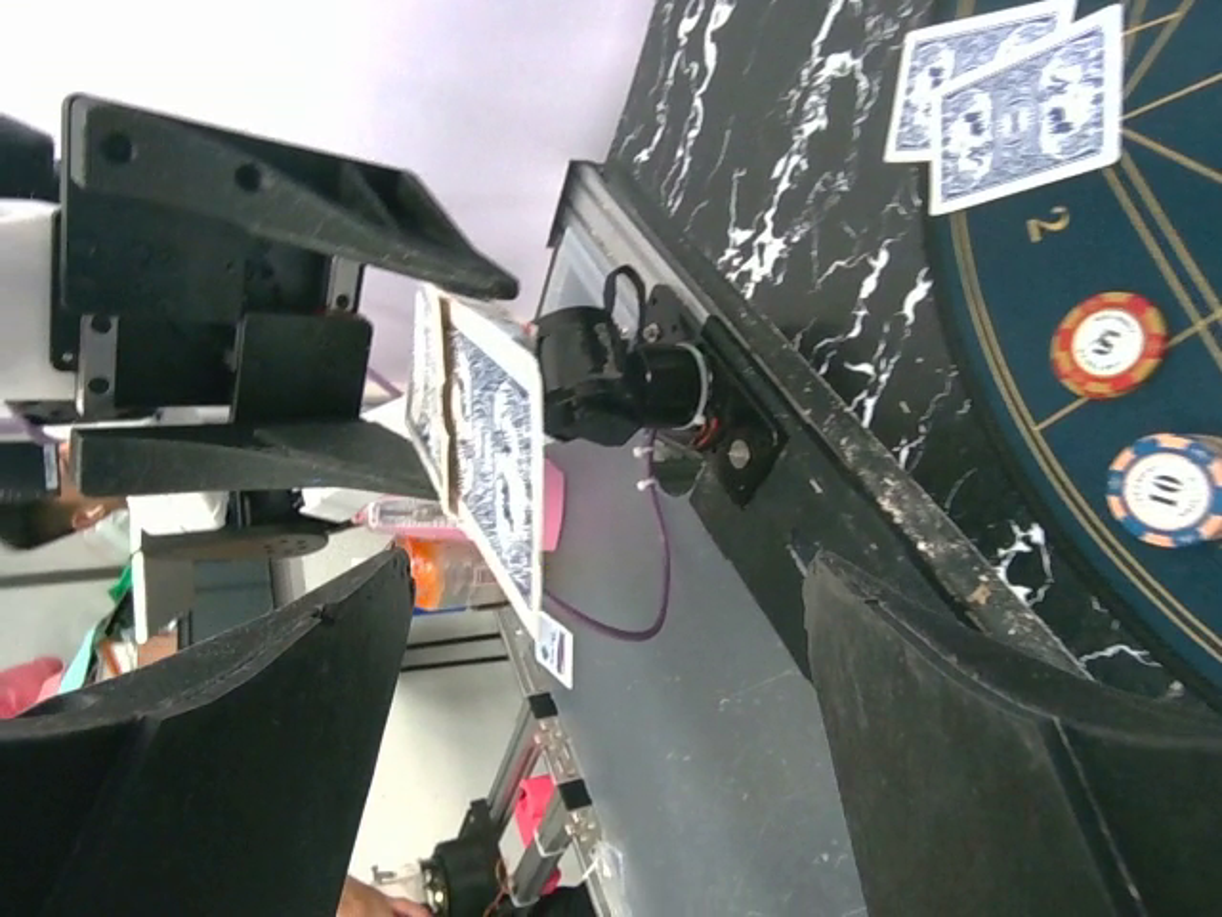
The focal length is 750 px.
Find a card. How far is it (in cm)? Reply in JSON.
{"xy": [1028, 123], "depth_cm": 33.2}
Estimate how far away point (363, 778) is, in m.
0.119
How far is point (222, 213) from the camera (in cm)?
21.5
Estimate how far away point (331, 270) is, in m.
0.269
